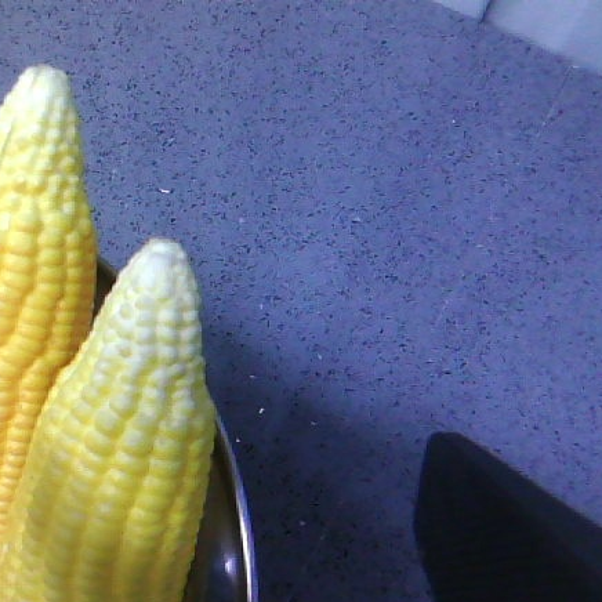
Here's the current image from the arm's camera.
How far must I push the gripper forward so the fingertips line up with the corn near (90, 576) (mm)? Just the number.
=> 23
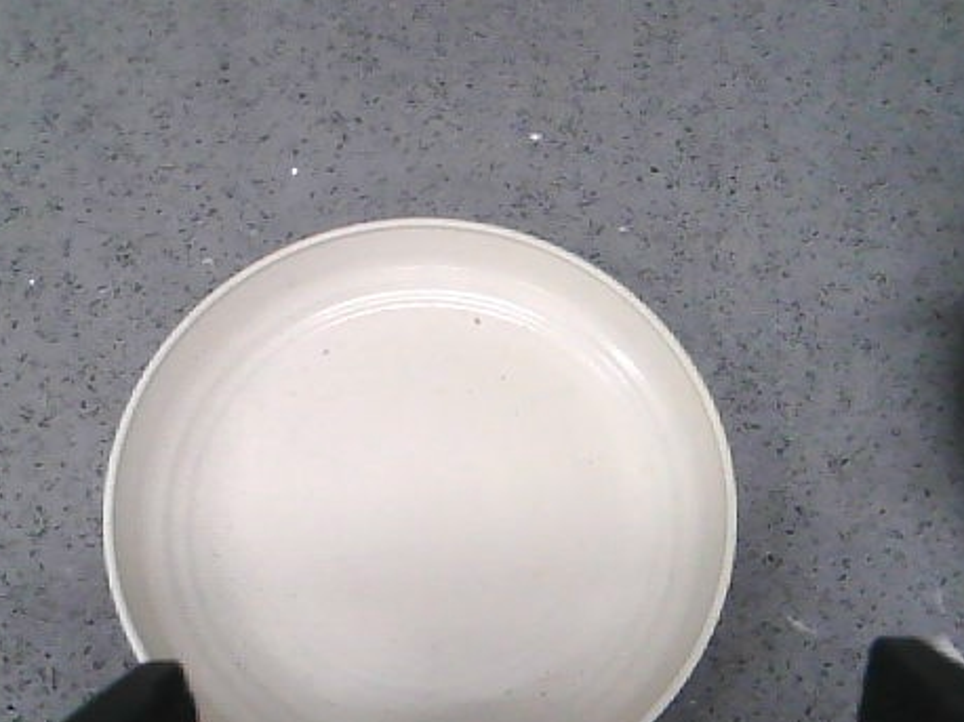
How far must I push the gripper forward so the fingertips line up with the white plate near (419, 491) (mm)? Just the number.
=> 223
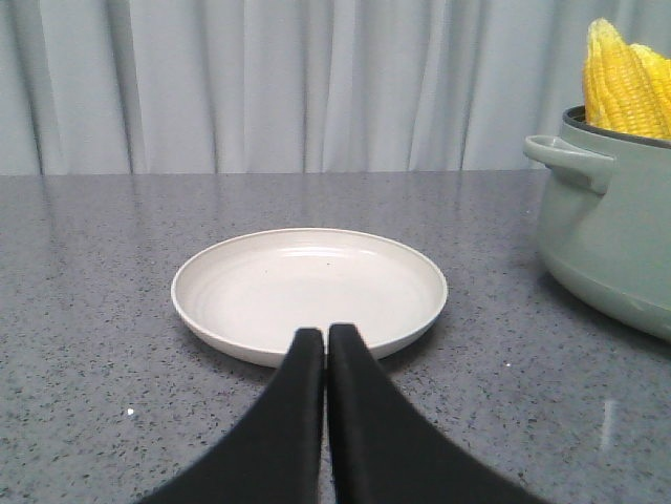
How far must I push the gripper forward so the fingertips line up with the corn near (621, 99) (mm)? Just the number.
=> 275
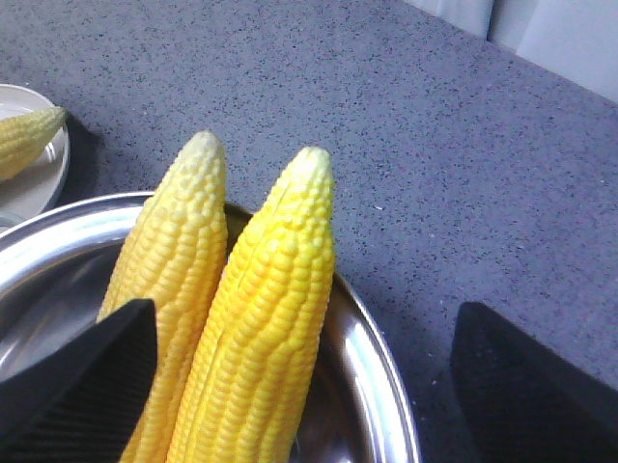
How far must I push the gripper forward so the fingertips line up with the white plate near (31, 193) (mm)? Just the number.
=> 281
